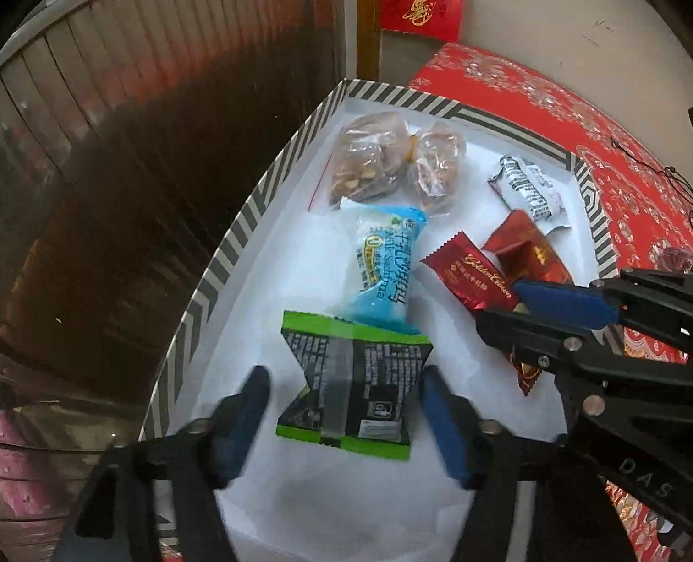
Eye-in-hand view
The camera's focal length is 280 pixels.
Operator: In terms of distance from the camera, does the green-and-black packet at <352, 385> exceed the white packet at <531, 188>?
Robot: No.
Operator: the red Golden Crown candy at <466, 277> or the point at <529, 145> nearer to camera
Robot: The red Golden Crown candy at <466, 277>.
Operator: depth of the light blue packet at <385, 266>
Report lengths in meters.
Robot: Approximately 0.123 m.
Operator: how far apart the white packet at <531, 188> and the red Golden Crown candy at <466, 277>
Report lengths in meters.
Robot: Approximately 0.101 m.
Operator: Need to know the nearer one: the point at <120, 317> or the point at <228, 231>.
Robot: The point at <228, 231>.
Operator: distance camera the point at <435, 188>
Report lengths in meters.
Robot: Approximately 0.151 m.
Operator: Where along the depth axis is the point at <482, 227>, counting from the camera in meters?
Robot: Approximately 0.165 m.
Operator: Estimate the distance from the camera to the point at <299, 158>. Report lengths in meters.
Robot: Approximately 0.168 m.
